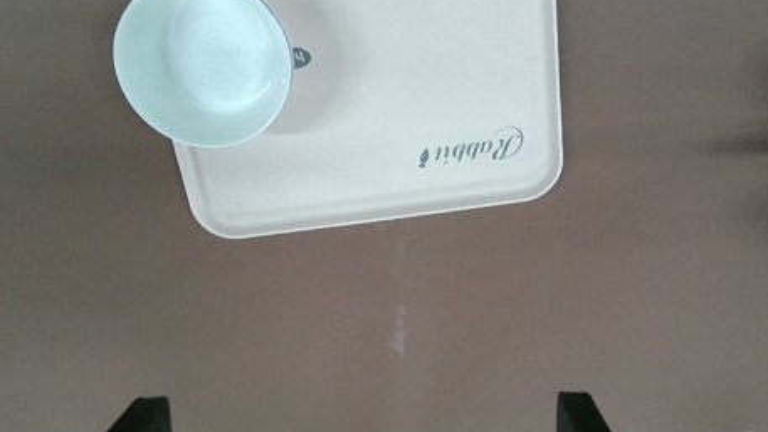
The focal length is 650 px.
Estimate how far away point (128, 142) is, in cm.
51.9
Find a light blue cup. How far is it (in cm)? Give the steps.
Pixel: (199, 47)
Edge pixels: (115, 60), (291, 60)
Apparent span = 291 − 115 = 176 px
Actual span ≈ 11.8 cm
Depth = focal length × actual span / apparent span = 650 × 11.8 / 176 = 43.6 cm
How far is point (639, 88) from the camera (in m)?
0.522
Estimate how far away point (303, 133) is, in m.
0.522
